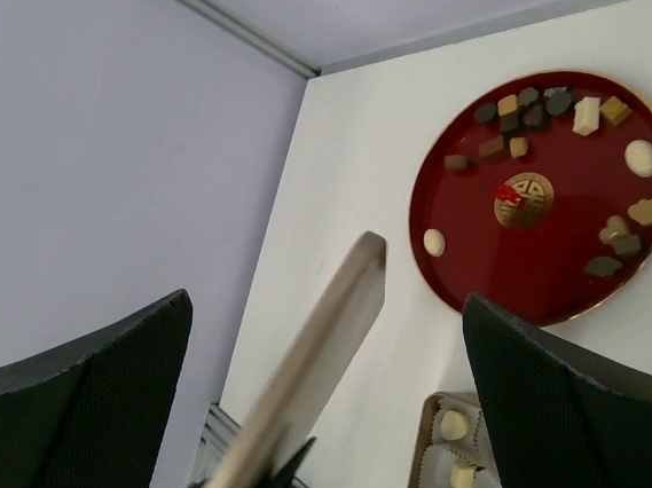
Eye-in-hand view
Should someone behind the camera, looking the same way, grab the red round plate at pixel <529, 270> with their right or left hand to avoid reaching across their body? Format: JSON
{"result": "right"}

Would a gripper nudging the gold emblem straight to the image's closest side edge push it right or left? Format: JSON
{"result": "right"}

